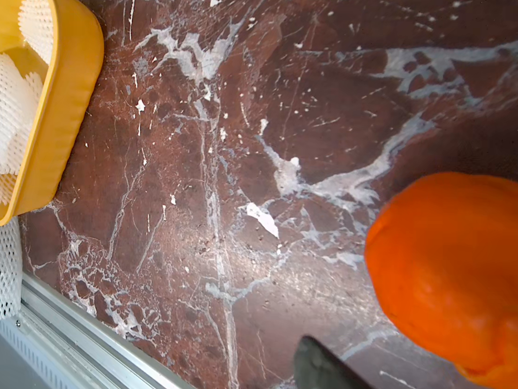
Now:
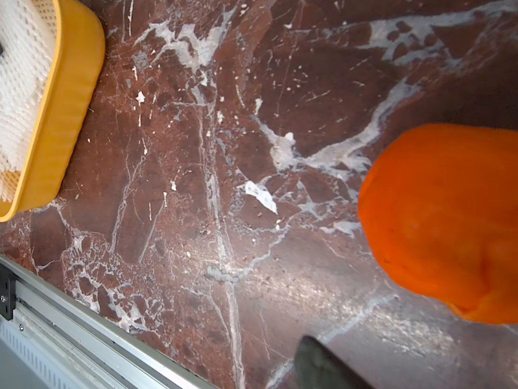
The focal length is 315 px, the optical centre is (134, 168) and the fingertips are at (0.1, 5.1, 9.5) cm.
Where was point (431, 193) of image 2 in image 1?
[446, 259]
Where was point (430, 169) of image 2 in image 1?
[447, 232]
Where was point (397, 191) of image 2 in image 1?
[410, 249]
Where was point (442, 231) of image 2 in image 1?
[454, 300]
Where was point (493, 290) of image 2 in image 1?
[504, 362]
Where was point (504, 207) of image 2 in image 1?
out of view
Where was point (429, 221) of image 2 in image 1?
[442, 288]
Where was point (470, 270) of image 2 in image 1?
[481, 340]
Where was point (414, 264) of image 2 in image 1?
[423, 325]
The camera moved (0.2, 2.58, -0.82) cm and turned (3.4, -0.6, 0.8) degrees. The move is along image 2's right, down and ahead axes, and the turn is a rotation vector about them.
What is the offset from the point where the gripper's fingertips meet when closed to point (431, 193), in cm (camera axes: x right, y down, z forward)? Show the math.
In image 1: (446, 259)
Lens distortion: small
Without the rotation = (446, 259) rotated by (-3.4, 0.6, -0.8) degrees = (460, 276)
Disparity in y = 276 − 193 = 83 px
Pixels from centre = 276 − 168 = 108 px
Depth = (focal length × move down − pixels from centre × move ahead) ÷ disparity = (315 × 2.58 − 108 × (-0.82)) ÷ 83 = (812.7 − (-88.56)) ÷ 83 = 901.26 ÷ 83 = 10.9 cm
Right of the camera = (x − centre x) × depth ÷ focal length = (431 − 134) × 10.9 ÷ 315 = 10.3 cm
Down from the camera = (y − centre y) × depth ÷ focal length = (193 − 168) × 10.9 ÷ 315 = 0.9 cm
Offset = (right, down, depth) − fingertips = (10.3, 0.9, 10.9) − (0.1, 5.1, 9.5) = (10.2, -4.2, 1.4) cm
Between the fingers? no
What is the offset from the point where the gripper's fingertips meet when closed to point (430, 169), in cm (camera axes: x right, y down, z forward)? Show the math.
In image 1: (447, 232)
Lens distortion: small
Without the rotation = (447, 232) rotated by (-3.4, 0.6, -0.8) degrees = (459, 248)
Disparity in y = 248 − 169 = 79 px
Pixels from centre = 248 − 168 = 80 px
Depth = (focal length × move down − pixels from centre × move ahead) ÷ disparity = (315 × 2.58 − 80 × (-0.82)) ÷ 79 = (812.7 − (-65.6)) ÷ 79 = 878.3 ÷ 79 = 11.1 cm
Right of the camera = (x − centre x) × depth ÷ focal length = (430 − 134) × 11.1 ÷ 315 = 10.4 cm
Down from the camera = (y − centre y) × depth ÷ focal length = (169 − 168) × 11.1 ÷ 315 = 0.0 cm
Offset = (right, down, depth) − fingertips = (10.4, 0.0, 11.1) − (0.1, 5.1, 9.5) = (10.3, -5.1, 1.6) cm
Between the fingers? no
